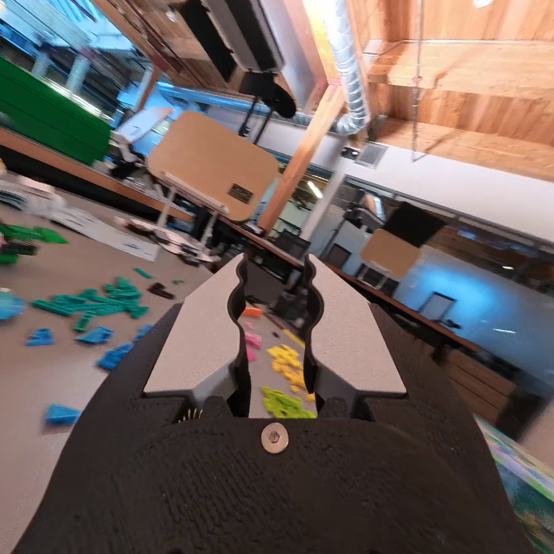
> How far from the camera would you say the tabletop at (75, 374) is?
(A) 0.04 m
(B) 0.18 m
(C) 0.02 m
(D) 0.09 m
B
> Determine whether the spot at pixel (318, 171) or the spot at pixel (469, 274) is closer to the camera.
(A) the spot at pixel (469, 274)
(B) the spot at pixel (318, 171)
A
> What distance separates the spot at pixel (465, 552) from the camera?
0.04 m.
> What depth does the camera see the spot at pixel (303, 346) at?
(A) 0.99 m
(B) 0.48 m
B
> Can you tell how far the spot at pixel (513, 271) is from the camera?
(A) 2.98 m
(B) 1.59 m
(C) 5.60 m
A
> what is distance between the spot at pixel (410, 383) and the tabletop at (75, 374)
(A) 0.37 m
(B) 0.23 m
B
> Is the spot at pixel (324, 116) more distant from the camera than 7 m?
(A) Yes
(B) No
B
